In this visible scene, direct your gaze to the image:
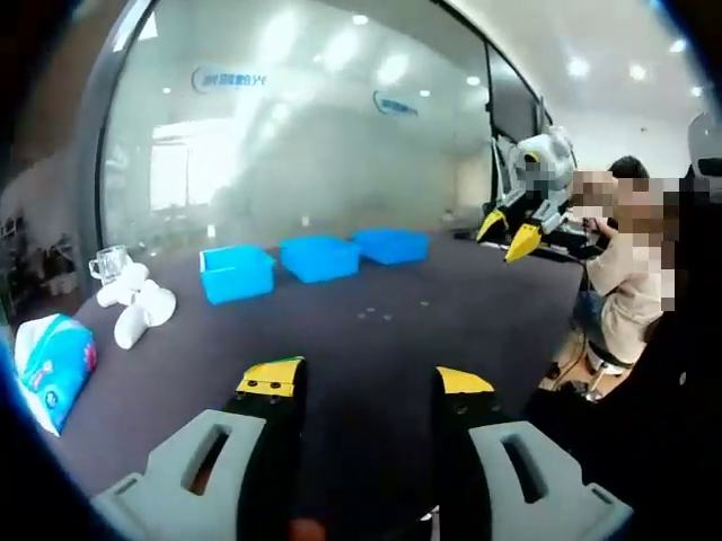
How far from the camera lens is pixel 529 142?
0.762ft

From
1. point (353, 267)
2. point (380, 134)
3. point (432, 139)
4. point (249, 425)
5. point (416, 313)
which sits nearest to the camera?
point (249, 425)

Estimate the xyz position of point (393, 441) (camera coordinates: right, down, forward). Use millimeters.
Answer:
(17, 119, 124)

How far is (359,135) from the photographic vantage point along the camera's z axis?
770 millimetres

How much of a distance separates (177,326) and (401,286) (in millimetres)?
344

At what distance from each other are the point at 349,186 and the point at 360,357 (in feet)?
2.245

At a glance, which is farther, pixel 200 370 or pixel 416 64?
pixel 416 64

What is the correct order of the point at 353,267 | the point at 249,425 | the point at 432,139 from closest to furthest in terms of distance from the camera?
1. the point at 249,425
2. the point at 353,267
3. the point at 432,139

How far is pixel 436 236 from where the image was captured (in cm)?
88.0

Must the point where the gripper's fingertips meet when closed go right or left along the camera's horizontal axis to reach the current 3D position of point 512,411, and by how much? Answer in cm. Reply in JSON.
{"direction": "right", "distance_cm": 11.5}

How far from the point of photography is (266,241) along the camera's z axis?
26.85 inches

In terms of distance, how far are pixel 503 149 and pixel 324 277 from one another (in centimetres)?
93.2

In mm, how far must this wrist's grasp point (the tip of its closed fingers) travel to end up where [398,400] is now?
74

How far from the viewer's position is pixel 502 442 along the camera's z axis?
48 mm

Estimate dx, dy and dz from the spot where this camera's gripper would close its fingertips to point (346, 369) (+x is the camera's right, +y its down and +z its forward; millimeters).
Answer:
(-16, 47, 74)

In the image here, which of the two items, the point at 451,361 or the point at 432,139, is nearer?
the point at 451,361

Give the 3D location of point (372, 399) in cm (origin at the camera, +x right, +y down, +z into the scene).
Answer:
(0.4, 10.8, 16.3)

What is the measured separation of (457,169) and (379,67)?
0.663m

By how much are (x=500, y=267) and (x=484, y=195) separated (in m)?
1.070

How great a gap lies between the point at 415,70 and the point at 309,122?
619 millimetres

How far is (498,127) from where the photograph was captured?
2.086 feet

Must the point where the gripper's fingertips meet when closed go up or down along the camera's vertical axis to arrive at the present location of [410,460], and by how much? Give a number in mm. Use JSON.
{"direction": "down", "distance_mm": 73}

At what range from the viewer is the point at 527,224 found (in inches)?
9.82

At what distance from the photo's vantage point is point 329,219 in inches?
31.21

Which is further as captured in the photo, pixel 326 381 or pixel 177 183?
pixel 177 183

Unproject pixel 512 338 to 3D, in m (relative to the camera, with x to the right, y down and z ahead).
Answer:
(0.168, 0.091, 0.230)

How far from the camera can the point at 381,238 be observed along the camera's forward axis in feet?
2.121
